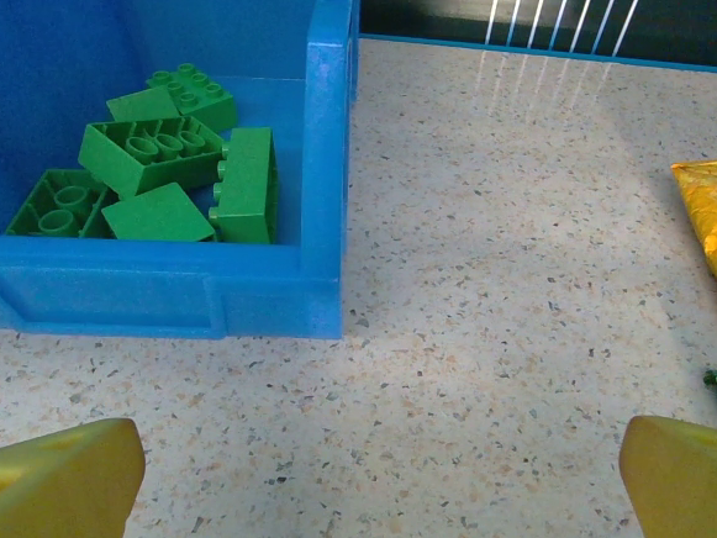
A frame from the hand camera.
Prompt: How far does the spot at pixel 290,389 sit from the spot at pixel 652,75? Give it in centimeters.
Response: 36.3 centimeters

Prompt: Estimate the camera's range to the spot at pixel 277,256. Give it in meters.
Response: 0.150 meters

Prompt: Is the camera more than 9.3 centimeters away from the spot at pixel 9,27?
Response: yes

